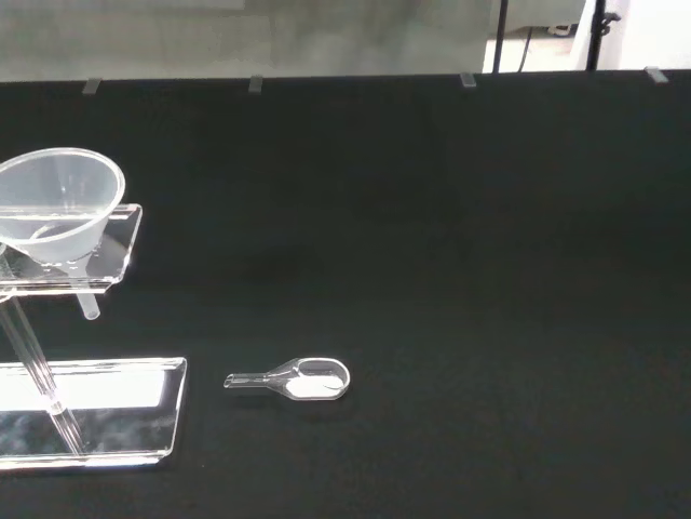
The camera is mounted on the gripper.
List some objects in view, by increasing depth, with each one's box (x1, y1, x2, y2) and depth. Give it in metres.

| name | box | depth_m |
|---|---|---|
| clear acrylic stand | [0, 148, 187, 470] | 0.419 |
| clear plastic funnel | [0, 148, 125, 319] | 0.427 |
| clear plastic scoop | [225, 358, 350, 400] | 0.557 |

